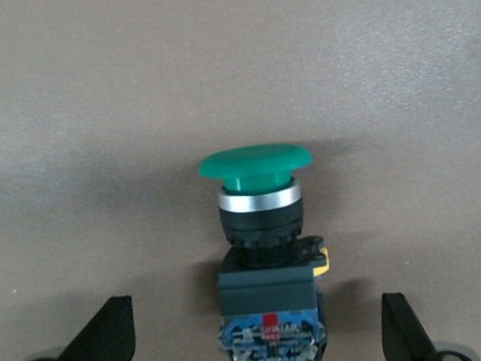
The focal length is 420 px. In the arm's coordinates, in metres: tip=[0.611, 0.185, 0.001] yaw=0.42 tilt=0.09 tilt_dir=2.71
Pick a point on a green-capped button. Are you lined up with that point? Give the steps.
Green-capped button: pixel (256, 171)
Spot straight below the gripper: (257, 302)
Error right in the picture ~ 0.003 m
Error up in the picture ~ 0.054 m
Picture right, in the arm's axes = (cos(yaw), sin(yaw)) = (cos(0.42), sin(0.42)) = (0.913, 0.408)
Picture up, in the arm's axes = (-sin(yaw), cos(yaw)) = (-0.408, 0.913)
Move = error right * picture right + error up * picture up = 0.003 * (0.913, 0.408) + 0.054 * (-0.408, 0.913) = (-0.019, 0.051) m
Goal = tip + move = (0.611, 0.185) + (-0.019, 0.051) = (0.592, 0.236) m
Length of the move = sqrt((-0.019)**2 + 0.051**2) = 0.054 m
Lined up (within 0.02 m)? 0.054 >= 0.02, so no
